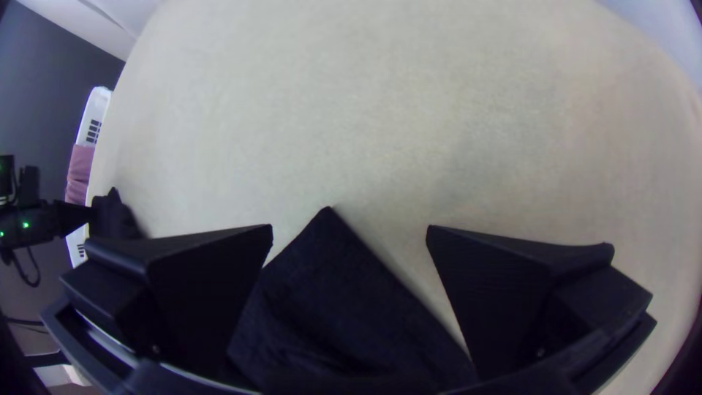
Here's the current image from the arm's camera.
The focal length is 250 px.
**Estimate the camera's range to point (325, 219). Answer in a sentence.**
Its depth is about 138 millimeters.

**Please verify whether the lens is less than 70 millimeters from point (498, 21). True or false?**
False

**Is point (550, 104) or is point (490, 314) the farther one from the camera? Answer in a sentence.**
The more distant is point (550, 104).

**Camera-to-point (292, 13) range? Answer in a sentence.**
I'd estimate 183 millimeters.

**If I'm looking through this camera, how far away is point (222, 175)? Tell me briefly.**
Roughly 171 millimeters from the viewpoint.

